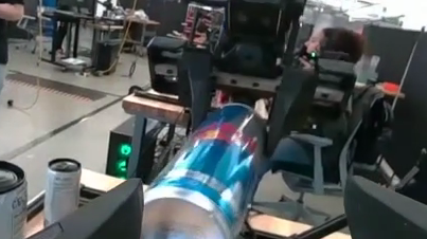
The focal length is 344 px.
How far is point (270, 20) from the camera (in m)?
0.28
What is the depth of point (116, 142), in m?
2.30
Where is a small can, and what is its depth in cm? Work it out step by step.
Pixel: (62, 188)
Edges: (45, 191), (79, 193)
Size in pixels = sqrt((79 - 45)**2 + (193 - 191)**2) = 34 px
Actual size ~ 5.7 cm
Depth = focal length * actual size / size in pixels = 344 * 5.7 / 34 = 57.7 cm
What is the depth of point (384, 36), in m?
4.50
